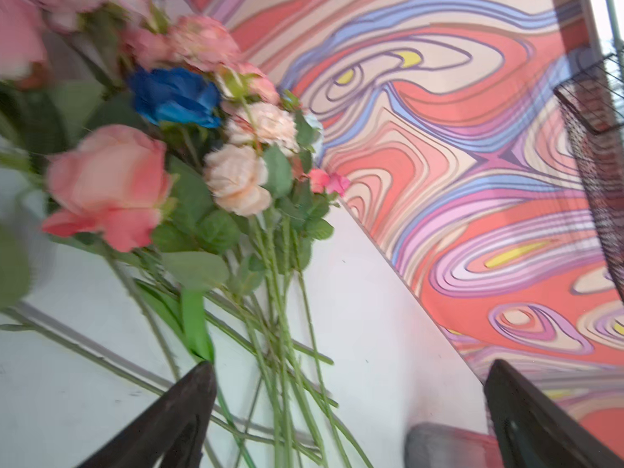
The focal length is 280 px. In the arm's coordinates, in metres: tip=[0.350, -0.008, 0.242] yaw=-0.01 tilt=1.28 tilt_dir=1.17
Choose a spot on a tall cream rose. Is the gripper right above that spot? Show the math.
Tall cream rose: at (236, 173)
Going straight down, the gripper lands at: (102, 413)
Gap right in the picture ≈ 0.000 m
Gap up in the picture ≈ 0.172 m
Picture right, in the arm's axes = (cos(yaw), sin(yaw)) = (cos(-0.01), sin(-0.01)) = (1.000, -0.010)
Picture up, in the arm's axes = (-sin(yaw), cos(yaw)) = (0.010, 1.000)
Move = gap right × picture right + gap up × picture up = 0.000 × (1.000, -0.010) + 0.172 × (0.010, 1.000) = (0.002, 0.172) m
Goal = tip + move = (0.350, -0.008) + (0.002, 0.172) = (0.352, 0.164) m
Distance to move = √(0.002² + 0.172²) = 0.172 m
Lined up (within 0.02 m)? 0.172 ≥ 0.02, so no
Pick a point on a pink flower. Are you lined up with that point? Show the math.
Pink flower: at (108, 179)
Going straight down, the gripper lands at: (102, 413)
Gap right in the picture ≈ -0.074 m, ignoring height (the point only appears right of the landing spot because of the viewpoint)
Gap up in the picture ≈ 0.109 m
Picture right, in the arm's axes = (cos(yaw), sin(yaw)) = (cos(-0.01), sin(-0.01)) = (1.000, -0.010)
Picture up, in the arm's axes = (-sin(yaw), cos(yaw)) = (0.010, 1.000)
Move = gap right × picture right + gap up × picture up = -0.074 × (1.000, -0.010) + 0.109 × (0.010, 1.000) = (-0.073, 0.110) m
Goal = tip + move = (0.350, -0.008) + (-0.073, 0.110) = (0.277, 0.102) m
Distance to move = √((-0.073)² + 0.110²) = 0.132 m
Lined up (within 0.02 m)? 0.132 ≥ 0.02, so no
